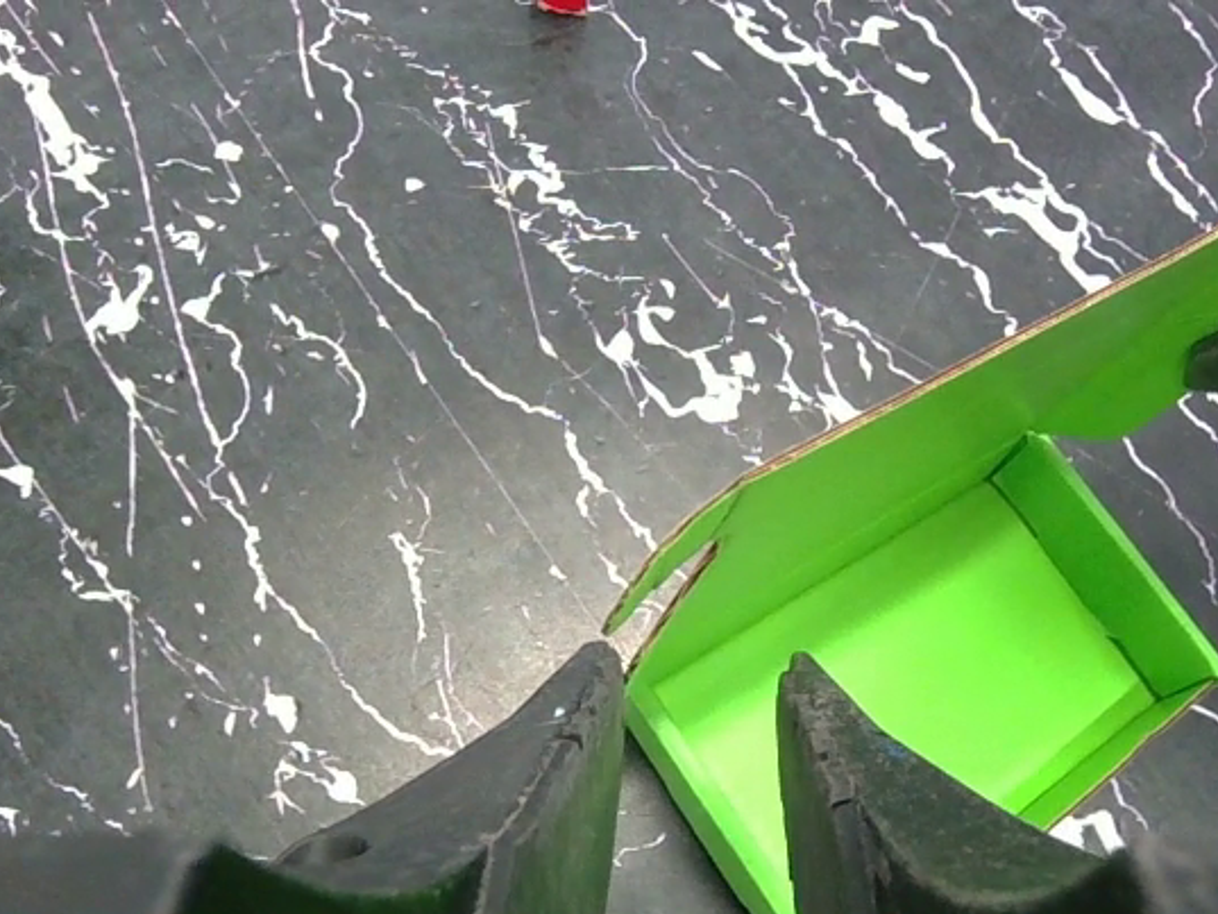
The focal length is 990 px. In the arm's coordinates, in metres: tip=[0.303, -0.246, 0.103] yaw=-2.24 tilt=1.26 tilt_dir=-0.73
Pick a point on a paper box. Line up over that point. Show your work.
Paper box: at (912, 554)
Spot straight below the gripper: (625, 763)
Error right in the picture ≈ 0.074 m
Error up in the picture ≈ 0.058 m
Picture right, in the arm's axes = (cos(yaw), sin(yaw)) = (cos(-2.24), sin(-2.24)) = (-0.620, -0.784)
Picture up, in the arm's axes = (-sin(yaw), cos(yaw)) = (0.784, -0.620)
Move = error right * picture right + error up * picture up = 0.074 * (-0.620, -0.784) + 0.058 * (0.784, -0.620) = (0.000, -0.094) m
New position = tip + move = (0.303, -0.246) + (0.000, -0.094) = (0.303, -0.340) m
Distance to move = sqrt(0.000^2 + (-0.094)^2) = 0.094 m
Lined up before the move (within 0.02 m)? 0.094 >= 0.02, so no
